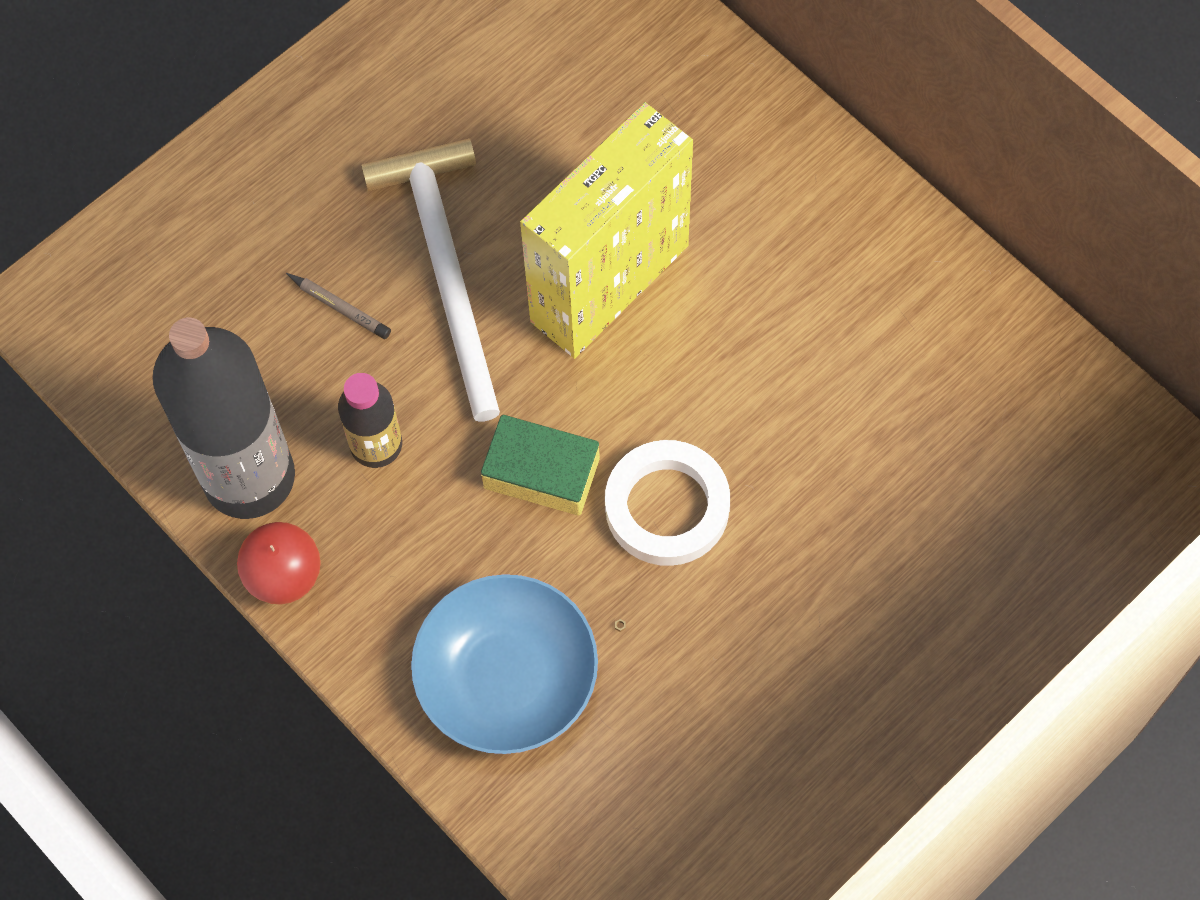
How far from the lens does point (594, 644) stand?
201.8 centimetres

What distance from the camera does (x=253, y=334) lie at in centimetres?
218.1

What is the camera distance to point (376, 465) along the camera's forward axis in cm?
212.1

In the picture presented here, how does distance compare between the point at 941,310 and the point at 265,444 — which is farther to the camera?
the point at 941,310

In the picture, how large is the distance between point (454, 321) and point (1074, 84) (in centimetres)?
62.0

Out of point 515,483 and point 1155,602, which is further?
point 515,483

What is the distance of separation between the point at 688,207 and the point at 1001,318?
0.322 meters

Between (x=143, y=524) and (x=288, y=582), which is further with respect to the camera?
(x=143, y=524)

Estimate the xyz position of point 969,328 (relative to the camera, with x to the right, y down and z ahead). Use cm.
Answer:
(35.5, -11.7, 217.2)

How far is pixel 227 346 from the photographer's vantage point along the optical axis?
188.3 cm

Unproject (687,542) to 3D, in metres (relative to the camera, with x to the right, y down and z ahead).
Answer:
(0.080, 0.085, 2.068)

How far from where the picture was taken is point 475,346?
2.146 metres

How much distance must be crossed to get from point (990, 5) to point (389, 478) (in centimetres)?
69.5

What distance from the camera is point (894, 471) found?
2.117m

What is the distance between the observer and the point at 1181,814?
2.840 m

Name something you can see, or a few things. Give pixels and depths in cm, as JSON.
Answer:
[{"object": "marker", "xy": [342, 306], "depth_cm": 217.7}, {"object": "sponge", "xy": [540, 464], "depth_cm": 208.1}]

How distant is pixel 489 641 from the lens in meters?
2.056

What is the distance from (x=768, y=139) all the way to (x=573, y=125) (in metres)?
0.195
